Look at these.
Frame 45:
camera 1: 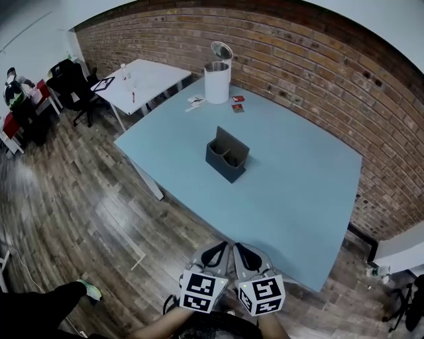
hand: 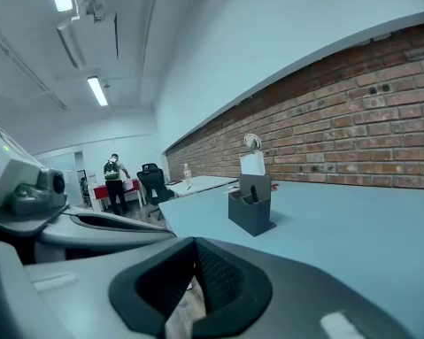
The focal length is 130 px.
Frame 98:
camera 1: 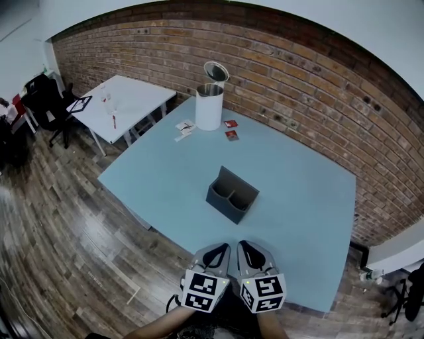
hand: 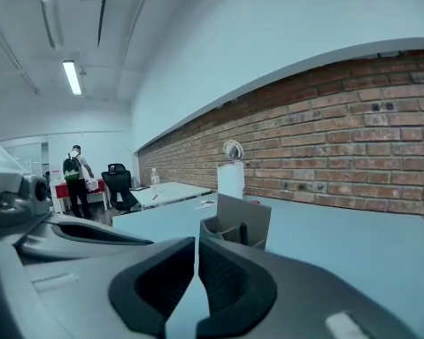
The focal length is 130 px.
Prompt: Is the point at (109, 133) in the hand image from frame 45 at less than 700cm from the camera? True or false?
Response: True.

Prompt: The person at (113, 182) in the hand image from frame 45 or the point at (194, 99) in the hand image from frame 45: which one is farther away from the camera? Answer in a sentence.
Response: I'd go with the person at (113, 182) in the hand image from frame 45.

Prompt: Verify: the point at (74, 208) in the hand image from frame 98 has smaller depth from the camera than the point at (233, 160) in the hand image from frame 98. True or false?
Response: False.

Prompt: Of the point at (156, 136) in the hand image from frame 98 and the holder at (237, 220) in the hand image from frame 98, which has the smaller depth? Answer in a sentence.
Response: Pretty sure it's the holder at (237, 220) in the hand image from frame 98.

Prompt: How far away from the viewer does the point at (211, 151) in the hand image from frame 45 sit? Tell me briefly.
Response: Approximately 164cm.

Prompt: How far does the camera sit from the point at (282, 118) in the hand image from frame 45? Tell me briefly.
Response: Around 81cm.

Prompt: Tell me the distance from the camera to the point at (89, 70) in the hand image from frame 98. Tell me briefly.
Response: 172cm, roughly.

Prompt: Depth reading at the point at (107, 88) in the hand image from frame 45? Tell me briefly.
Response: 241cm, roughly.

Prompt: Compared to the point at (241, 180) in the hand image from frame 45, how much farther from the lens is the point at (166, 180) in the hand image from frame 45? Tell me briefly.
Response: About 342cm.

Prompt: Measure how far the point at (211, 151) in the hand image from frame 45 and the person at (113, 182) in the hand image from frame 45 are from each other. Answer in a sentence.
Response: It's about 249cm.

